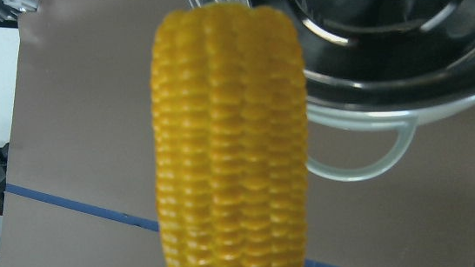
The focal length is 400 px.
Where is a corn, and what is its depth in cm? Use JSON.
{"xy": [228, 80], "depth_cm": 11.0}
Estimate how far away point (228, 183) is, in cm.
11.3
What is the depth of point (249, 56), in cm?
11.0
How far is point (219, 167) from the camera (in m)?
0.11
